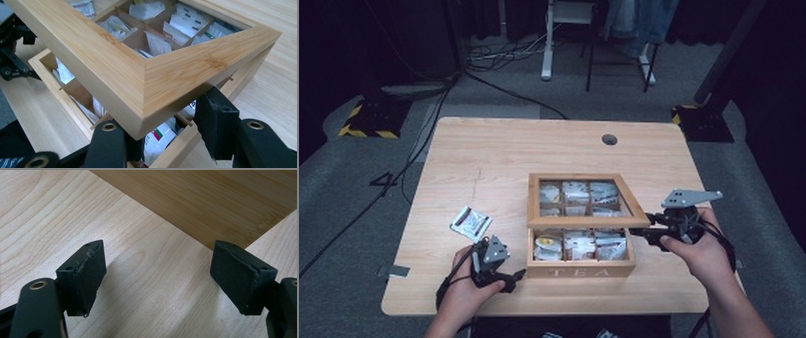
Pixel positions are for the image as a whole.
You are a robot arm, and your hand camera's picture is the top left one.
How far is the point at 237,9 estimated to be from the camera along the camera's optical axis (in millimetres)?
346

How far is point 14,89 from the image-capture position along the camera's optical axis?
0.319 meters

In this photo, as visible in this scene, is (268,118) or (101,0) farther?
(101,0)

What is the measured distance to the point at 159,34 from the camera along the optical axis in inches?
9.18

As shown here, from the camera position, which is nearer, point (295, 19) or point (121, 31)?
point (121, 31)

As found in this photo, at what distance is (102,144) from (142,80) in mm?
28

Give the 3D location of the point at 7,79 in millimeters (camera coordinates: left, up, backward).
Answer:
(211, 7, -271)

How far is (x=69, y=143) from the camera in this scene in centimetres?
25.3

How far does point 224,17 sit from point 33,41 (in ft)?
1.041

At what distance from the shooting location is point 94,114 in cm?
21.7

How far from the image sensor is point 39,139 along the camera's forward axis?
0.862 feet

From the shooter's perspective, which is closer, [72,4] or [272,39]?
[272,39]

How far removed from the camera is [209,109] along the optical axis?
7.6 centimetres

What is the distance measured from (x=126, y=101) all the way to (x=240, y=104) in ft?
0.756

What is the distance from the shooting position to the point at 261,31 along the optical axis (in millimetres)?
188

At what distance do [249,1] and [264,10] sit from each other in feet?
0.121

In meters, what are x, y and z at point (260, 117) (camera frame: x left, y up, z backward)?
(-0.152, -0.046, -0.231)
